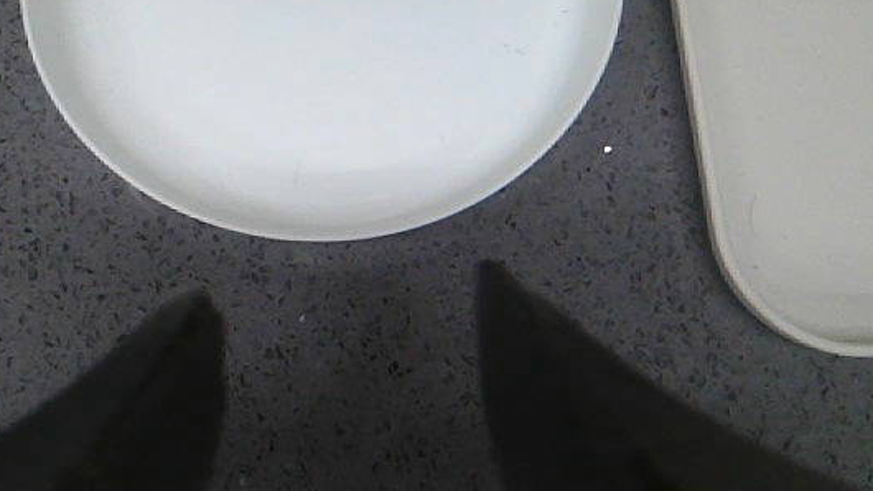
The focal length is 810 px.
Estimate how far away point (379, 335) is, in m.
0.231
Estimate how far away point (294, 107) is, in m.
0.253
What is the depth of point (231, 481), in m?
0.218
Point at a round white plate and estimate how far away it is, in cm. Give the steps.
Location: (318, 15)
Edges: (23, 17), (618, 17)
Apparent span = 618 - 23 = 595 px
Actual span: about 17.9 cm
Distance from the camera = focal length * actual span / apparent span = 810 * 17.9 / 595 = 24.4 cm
